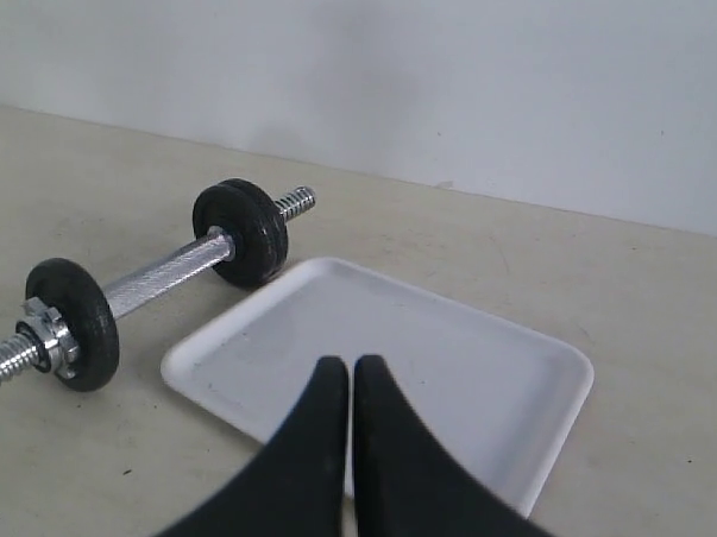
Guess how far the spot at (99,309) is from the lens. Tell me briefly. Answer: About 0.374 m.
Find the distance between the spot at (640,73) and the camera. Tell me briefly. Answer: 0.546 m.
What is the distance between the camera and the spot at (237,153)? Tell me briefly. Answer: The spot at (237,153) sits about 0.808 m away.
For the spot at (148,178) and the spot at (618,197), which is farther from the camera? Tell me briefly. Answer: The farther one is the spot at (148,178).
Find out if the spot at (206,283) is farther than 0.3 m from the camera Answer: Yes
